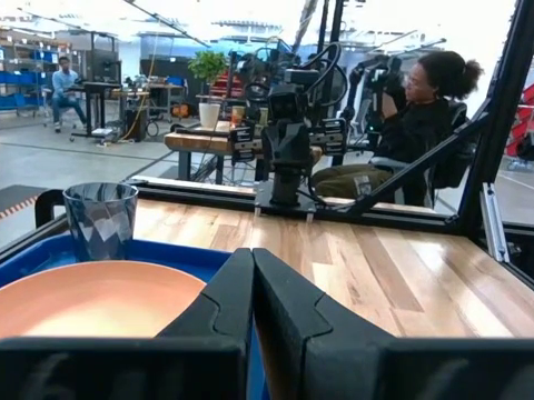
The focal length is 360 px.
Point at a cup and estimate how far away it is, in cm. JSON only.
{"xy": [101, 203], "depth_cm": 41.9}
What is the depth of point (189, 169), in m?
2.033
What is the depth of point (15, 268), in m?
0.421
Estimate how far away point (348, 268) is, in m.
0.556
